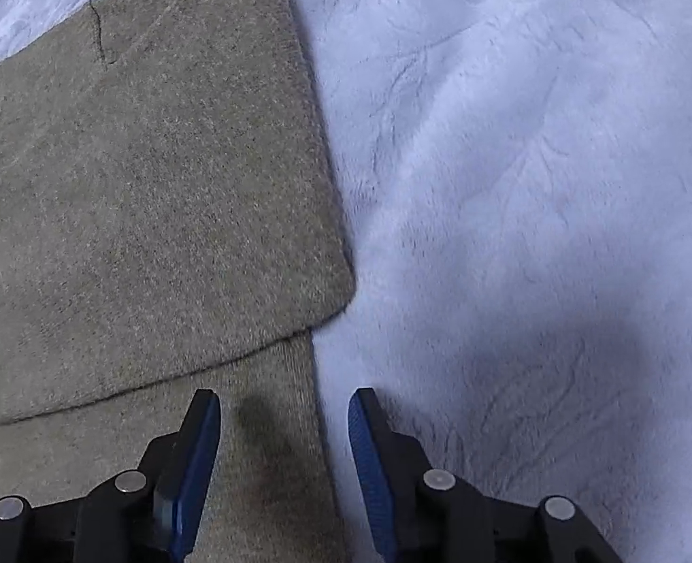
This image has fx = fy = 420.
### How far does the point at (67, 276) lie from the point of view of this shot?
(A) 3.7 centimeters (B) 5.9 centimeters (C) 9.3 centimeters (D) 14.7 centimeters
D

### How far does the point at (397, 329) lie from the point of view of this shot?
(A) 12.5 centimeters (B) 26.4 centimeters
A

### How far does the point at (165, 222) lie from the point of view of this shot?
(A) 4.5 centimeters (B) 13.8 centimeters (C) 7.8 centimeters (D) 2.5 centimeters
B

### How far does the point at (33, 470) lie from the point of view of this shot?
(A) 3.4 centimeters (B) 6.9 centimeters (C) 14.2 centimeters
C

